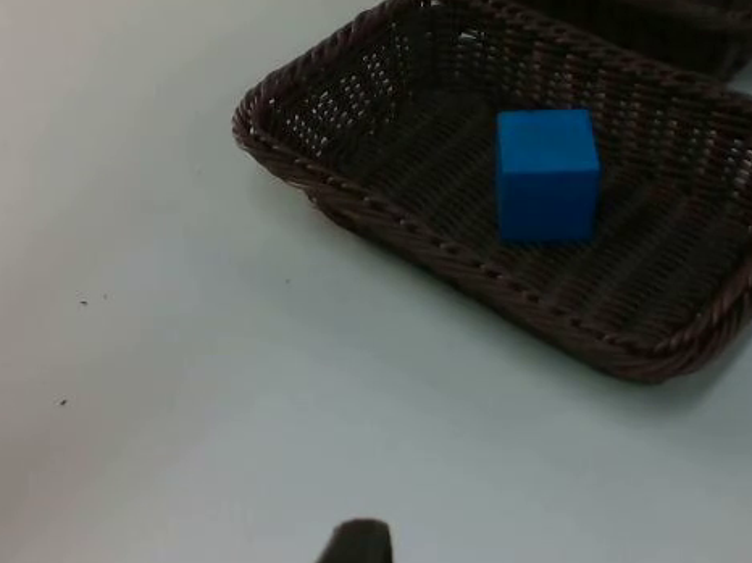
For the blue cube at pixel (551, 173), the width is 5.1 cm.
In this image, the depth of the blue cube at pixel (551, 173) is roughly 49.2 cm.
